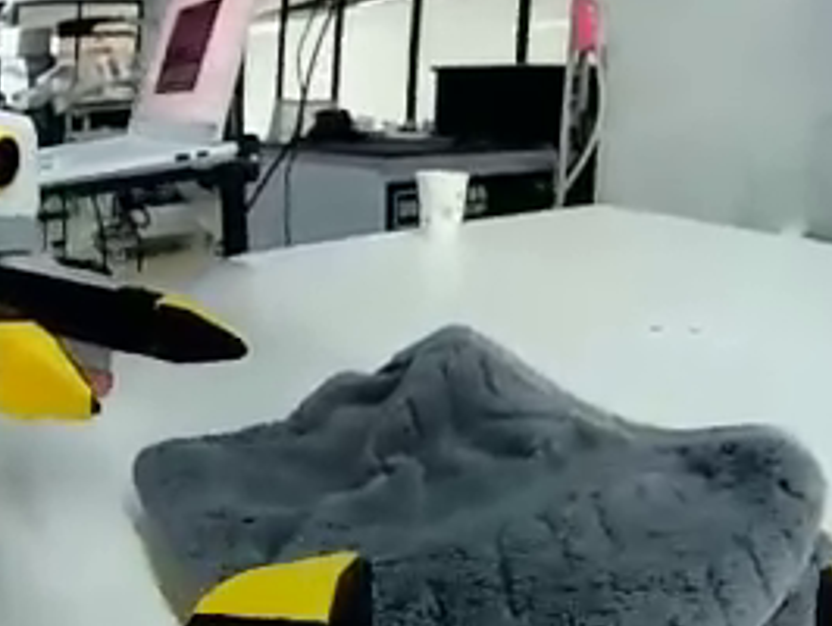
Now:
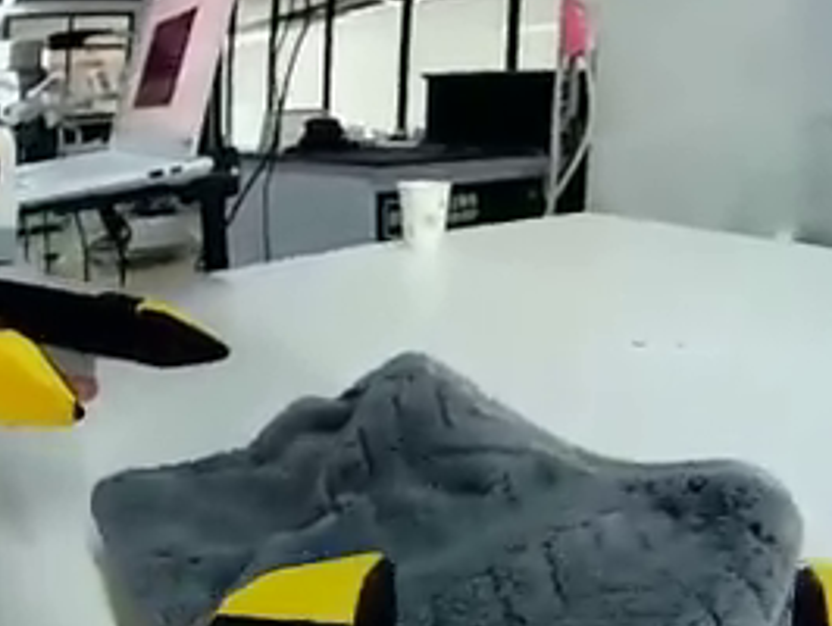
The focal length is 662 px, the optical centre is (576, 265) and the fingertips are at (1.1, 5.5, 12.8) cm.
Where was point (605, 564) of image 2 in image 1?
[649, 515]
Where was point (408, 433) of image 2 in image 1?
[455, 400]
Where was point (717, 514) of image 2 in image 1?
[748, 472]
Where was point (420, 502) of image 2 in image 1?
[467, 463]
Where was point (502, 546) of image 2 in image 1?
[552, 498]
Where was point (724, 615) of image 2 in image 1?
[761, 556]
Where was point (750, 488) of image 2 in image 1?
[778, 448]
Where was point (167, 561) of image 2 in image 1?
[220, 522]
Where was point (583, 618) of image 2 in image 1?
[636, 555]
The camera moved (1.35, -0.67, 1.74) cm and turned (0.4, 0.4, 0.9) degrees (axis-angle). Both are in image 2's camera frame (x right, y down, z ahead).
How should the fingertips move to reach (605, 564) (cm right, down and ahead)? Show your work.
Same point in image 1: (649, 515)
Lens distortion: too large to triangulate
Depth ≈ 16.3 cm
Right of the camera ≈ 0.8 cm
Down from the camera ≈ 7.9 cm
From the fingertips = (right, down, depth) - fingertips = (0.8, 7.9, 16.3) - (1.1, 5.5, 12.8) = (-0.3, 2.4, 3.5) cm
Between the fingers? no
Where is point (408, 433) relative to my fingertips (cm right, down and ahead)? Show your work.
Same point in image 1: (455, 400)
Lens distortion: too large to triangulate
Depth ≈ 22.6 cm
Right of the camera ≈ -6.0 cm
Down from the camera ≈ 6.0 cm
From the fingertips = (right, down, depth) - fingertips = (-6.0, 6.0, 22.6) - (1.1, 5.5, 12.8) = (-7.1, 0.5, 9.8) cm
Between the fingers? no
